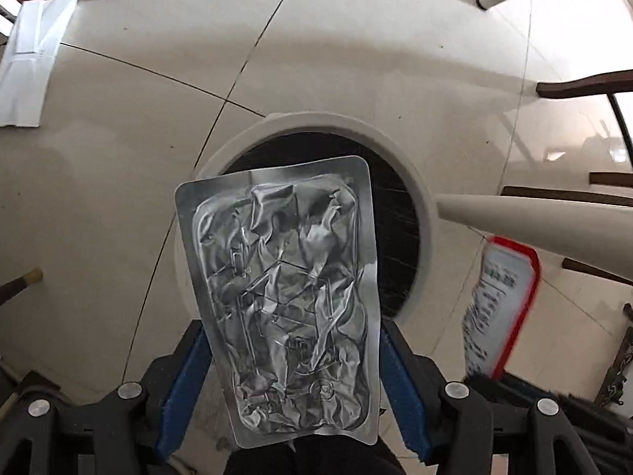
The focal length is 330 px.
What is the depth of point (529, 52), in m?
0.608
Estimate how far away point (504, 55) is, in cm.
59.1
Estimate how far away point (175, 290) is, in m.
0.528
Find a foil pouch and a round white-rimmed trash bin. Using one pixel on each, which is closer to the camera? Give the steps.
Foil pouch: at (278, 243), depth: about 9.6 cm
Round white-rimmed trash bin: at (278, 125), depth: about 27.1 cm
Comparison: 9.6 < 27.1
Closer: foil pouch
